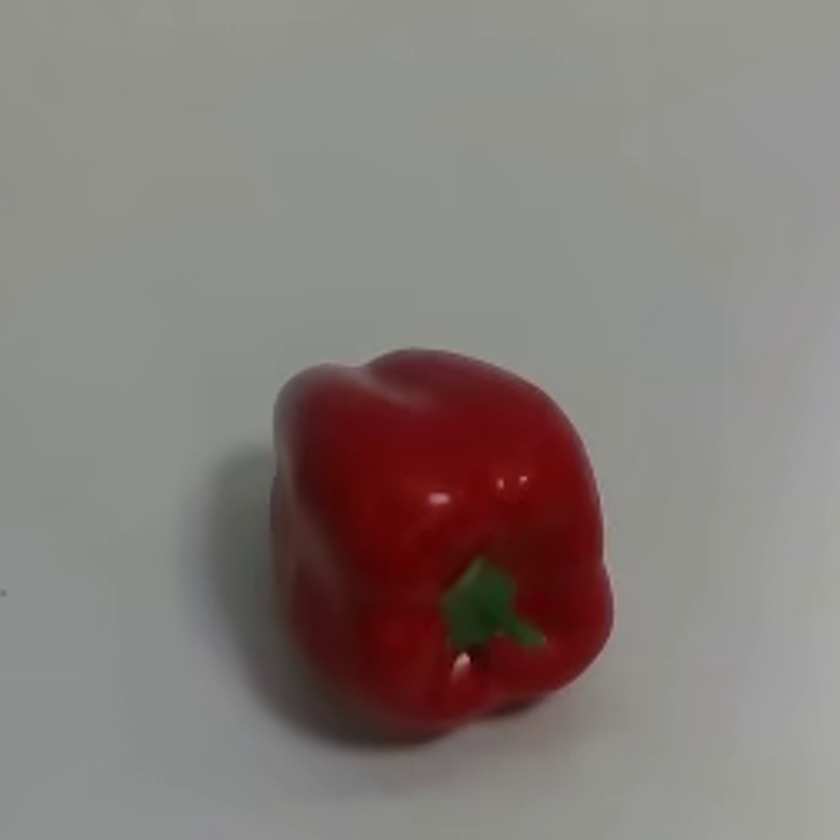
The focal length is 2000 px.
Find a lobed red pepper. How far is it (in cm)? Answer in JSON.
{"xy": [435, 515], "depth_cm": 41.4}
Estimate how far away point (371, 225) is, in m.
0.562
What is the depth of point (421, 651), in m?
0.426
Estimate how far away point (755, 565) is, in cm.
49.1
